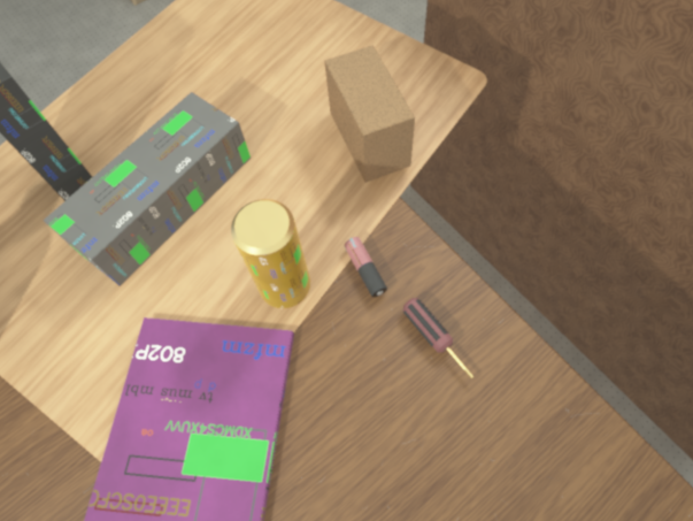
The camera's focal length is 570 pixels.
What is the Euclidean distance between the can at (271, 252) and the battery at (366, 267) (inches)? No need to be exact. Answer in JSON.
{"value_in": 5}
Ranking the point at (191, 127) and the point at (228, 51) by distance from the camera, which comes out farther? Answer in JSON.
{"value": "point at (228, 51)"}
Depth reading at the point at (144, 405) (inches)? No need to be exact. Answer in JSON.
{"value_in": 21}
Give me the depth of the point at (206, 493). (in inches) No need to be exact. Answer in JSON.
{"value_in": 20}
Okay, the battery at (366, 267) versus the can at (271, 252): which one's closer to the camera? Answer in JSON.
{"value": "can"}
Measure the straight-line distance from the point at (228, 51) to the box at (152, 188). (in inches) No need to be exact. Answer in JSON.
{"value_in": 10}
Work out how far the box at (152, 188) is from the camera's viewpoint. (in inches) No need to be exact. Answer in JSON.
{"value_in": 23}
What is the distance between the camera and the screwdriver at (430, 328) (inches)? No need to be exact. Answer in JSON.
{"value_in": 22}
